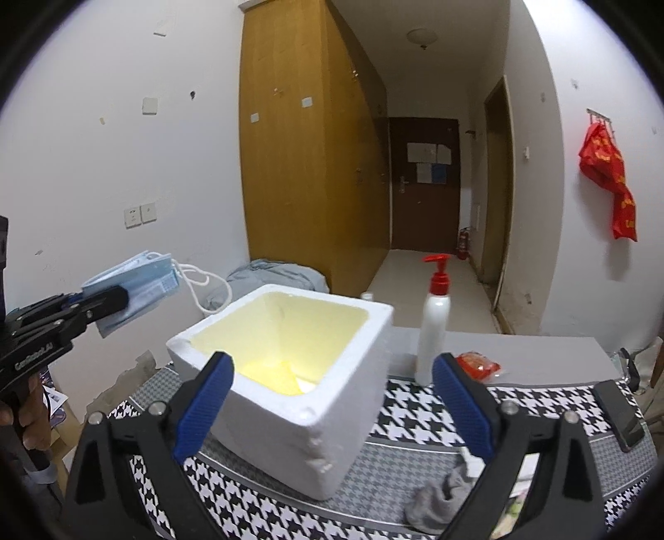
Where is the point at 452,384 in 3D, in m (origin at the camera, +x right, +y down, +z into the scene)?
(0.048, 0.041, 0.088)

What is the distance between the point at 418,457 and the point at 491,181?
273.3 centimetres

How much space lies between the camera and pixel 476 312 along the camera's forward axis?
196.5cm

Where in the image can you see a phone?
[618, 411]

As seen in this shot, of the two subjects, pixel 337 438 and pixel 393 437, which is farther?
pixel 393 437

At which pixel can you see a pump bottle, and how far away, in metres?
(434, 327), 0.317 metres

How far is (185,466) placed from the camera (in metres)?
0.218

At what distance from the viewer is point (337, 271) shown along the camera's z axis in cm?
163.1

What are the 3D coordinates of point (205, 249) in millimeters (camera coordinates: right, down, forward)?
(-707, -187, 1280)

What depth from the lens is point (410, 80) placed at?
103.59 inches

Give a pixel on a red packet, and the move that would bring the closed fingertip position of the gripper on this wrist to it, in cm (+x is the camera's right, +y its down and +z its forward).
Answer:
(477,366), offset (23.1, 9.7, 21.6)

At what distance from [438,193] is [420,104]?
1395 mm

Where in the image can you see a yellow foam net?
(270,374)

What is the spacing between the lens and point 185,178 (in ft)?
3.478

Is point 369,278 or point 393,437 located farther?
point 369,278

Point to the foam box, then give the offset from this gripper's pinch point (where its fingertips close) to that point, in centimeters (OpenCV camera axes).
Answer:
[290,448], offset (-3.2, 8.6, 2.8)

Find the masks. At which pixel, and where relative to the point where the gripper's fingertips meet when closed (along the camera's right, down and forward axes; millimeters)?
(140, 273), offset (-146, -43, 23)

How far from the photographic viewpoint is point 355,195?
73.82 inches

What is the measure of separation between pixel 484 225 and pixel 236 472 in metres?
2.980

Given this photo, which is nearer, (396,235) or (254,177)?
(254,177)

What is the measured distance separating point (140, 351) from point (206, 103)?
134.9cm

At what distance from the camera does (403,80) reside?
2.668m

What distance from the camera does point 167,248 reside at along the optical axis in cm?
103.2
